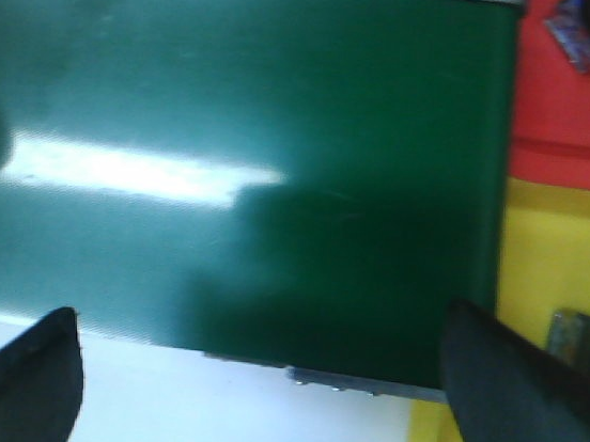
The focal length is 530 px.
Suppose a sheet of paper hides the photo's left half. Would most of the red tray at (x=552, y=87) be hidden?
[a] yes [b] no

b

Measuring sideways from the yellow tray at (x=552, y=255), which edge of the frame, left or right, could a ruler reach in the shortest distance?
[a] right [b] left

a

